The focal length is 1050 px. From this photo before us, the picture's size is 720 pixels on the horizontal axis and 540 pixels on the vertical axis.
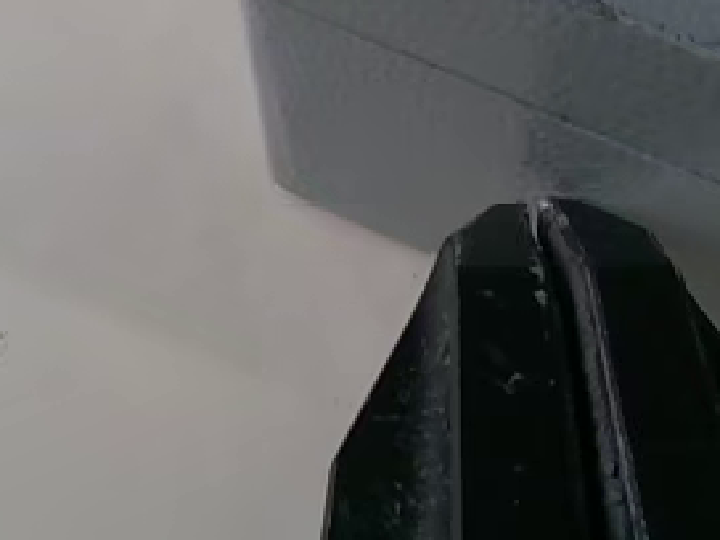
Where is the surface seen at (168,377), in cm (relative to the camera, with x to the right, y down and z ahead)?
(-2.2, 1.2, 12.5)

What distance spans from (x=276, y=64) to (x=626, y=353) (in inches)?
1.83

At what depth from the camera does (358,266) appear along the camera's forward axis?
0.425 feet

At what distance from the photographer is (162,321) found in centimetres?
12.7

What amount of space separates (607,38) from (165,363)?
69 millimetres

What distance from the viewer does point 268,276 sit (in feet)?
0.424

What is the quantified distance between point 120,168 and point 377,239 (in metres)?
0.034

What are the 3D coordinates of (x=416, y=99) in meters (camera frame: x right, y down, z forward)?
(0.005, -0.016, 0.097)

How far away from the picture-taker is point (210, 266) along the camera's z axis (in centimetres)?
13.0

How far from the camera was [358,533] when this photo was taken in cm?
6.2

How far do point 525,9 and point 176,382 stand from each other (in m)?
0.066

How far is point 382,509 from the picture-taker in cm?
6.3

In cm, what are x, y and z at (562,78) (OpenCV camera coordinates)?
(1.7, -1.6, 8.4)

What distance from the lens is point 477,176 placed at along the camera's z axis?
103 mm

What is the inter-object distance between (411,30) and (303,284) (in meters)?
0.048

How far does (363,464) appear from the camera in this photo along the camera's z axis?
0.067m

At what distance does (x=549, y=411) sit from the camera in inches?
2.68
